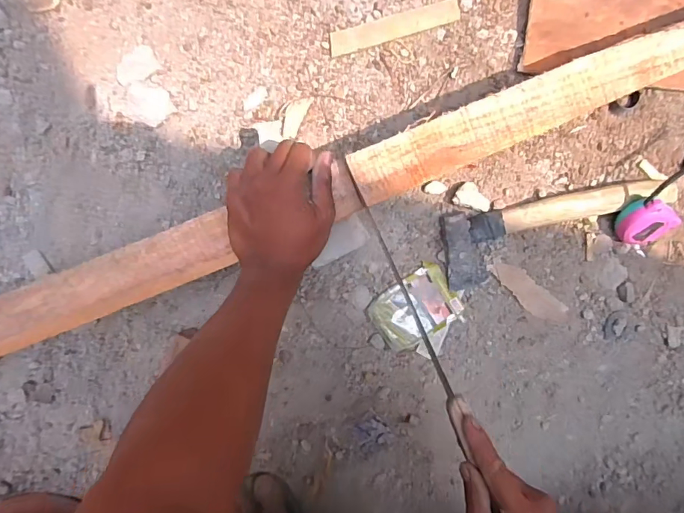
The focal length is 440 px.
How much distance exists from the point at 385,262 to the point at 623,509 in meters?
0.521

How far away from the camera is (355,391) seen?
1.936ft

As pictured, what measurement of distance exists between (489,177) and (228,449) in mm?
456

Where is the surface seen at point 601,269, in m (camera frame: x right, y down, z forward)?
(0.364, 0.018, 0.584)

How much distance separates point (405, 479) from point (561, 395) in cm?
25.4

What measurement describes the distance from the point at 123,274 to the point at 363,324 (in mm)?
284

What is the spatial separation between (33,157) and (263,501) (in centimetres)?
51.7

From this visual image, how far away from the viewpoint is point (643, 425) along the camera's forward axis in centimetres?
60.0

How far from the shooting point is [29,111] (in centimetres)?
56.7

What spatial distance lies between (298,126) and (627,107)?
42.9cm

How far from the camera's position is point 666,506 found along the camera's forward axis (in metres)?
0.606

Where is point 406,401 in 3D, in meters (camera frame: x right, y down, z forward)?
(0.091, 0.200, 0.593)

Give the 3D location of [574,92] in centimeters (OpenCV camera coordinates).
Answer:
(24.7, -17.3, 45.5)

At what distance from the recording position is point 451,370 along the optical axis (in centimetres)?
59.5

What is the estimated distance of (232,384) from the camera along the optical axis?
0.295 metres

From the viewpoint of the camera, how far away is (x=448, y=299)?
581 millimetres

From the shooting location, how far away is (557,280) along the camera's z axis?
0.581m

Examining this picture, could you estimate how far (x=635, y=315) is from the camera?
596 mm
